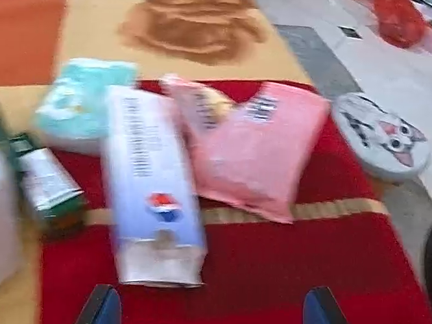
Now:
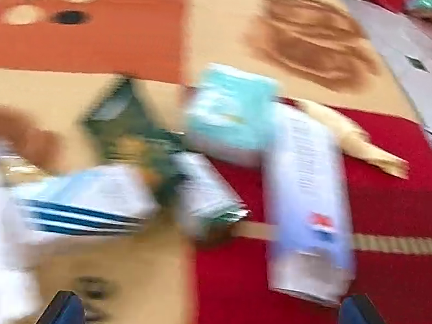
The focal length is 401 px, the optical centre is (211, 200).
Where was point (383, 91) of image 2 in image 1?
[266, 58]
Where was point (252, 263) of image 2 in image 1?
[97, 250]
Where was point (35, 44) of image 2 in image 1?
out of view
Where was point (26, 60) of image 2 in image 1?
out of view
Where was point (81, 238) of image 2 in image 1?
out of view
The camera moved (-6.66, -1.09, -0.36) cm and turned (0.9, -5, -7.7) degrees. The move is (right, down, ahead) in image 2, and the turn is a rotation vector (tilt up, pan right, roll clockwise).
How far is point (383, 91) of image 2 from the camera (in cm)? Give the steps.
In image 1: (266, 58)
Lens distortion: too large to triangulate
Depth ≈ 35.4 cm
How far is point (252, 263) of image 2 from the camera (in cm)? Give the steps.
In image 1: (97, 250)
Lens distortion: small
Without the rotation = (97, 250) rotated by (-0.9, 5, 7.7) degrees = (128, 242)
Shift in x = 128 - 252 = -124 px
Pixels from centre = 128 - 211 = -83 px
Depth = (focal length · move right - pixels from centre · move ahead) / shift = (401 · (-6.66) - (-83) · (-0.36)) / (-124) = (-2670.66 - 29.88) / (-124) = -2700.54 / (-124) = 21.8 cm
